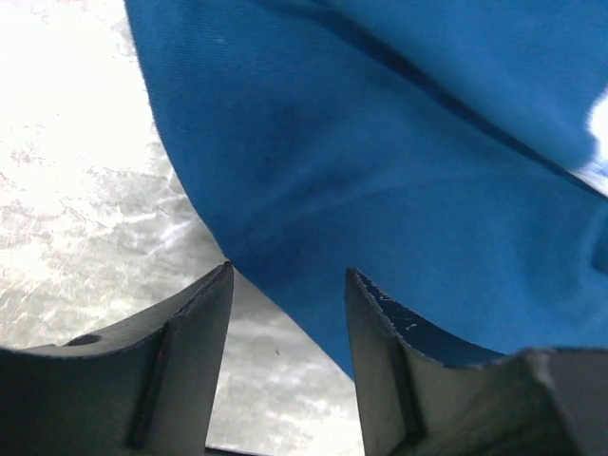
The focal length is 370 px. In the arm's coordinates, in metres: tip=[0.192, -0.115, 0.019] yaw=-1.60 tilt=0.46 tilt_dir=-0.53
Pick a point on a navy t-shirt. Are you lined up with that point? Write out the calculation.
Navy t-shirt: pixel (379, 190)
Where the gripper would land: (283, 261)
Offset right in the image ~ 0.038 m
Offset up in the image ~ 0.030 m
Image right, in the arm's axes = (cos(yaw), sin(yaw)) = (cos(-1.60), sin(-1.60)) = (-0.029, -1.000)
Image up, in the arm's axes = (-sin(yaw), cos(yaw)) = (1.000, -0.029)
Move = offset right * image right + offset up * image up = 0.038 * (-0.029, -1.000) + 0.030 * (1.000, -0.029) = (0.029, -0.039) m
Goal = tip + move = (0.192, -0.115) + (0.029, -0.039) = (0.221, -0.154) m
Length of the move = sqrt(0.029**2 + (-0.039)**2) = 0.049 m
Lined up (within 0.02 m)? 0.049 >= 0.02, so no
